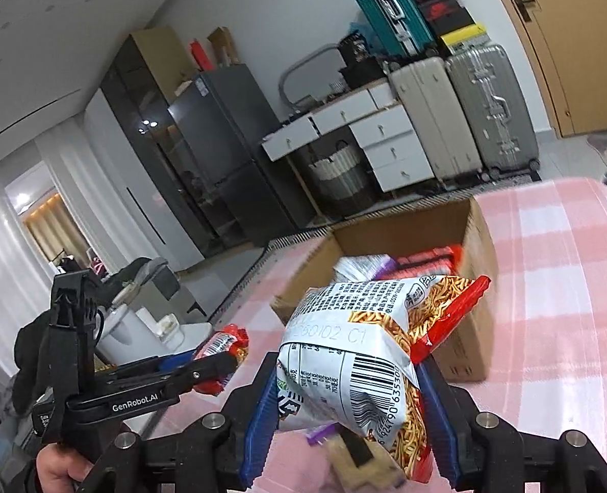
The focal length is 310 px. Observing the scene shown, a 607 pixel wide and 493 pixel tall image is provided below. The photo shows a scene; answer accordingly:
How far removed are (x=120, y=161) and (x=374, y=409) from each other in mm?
3796

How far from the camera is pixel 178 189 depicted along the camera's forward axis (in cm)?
291.0

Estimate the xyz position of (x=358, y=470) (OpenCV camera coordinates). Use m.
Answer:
(0.038, 0.173, 0.195)

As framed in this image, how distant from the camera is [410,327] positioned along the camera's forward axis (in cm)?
9.7

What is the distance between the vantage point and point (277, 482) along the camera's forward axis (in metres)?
0.232

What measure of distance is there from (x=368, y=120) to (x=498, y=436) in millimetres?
1894

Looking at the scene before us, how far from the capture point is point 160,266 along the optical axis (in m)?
1.904

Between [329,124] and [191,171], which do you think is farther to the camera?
[191,171]

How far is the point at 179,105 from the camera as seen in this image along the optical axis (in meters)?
2.235

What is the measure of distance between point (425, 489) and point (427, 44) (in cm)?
189.9

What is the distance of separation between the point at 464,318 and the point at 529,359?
0.316ft

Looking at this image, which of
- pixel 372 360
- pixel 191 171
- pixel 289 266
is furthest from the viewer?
pixel 191 171

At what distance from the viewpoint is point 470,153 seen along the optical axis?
1.555m

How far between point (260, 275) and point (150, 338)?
1.359 meters

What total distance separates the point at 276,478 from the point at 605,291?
0.377 meters

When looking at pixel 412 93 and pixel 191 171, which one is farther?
pixel 191 171

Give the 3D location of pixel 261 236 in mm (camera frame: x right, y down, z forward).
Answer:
(-357, -89, 2641)

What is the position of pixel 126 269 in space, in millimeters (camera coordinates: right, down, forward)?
(-1205, 119, 1868)

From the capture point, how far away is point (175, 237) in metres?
3.304

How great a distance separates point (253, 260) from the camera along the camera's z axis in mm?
2502

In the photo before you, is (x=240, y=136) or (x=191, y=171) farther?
(x=191, y=171)

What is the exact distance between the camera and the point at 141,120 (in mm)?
2618

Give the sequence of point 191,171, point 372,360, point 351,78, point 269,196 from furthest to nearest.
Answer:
1. point 191,171
2. point 269,196
3. point 351,78
4. point 372,360
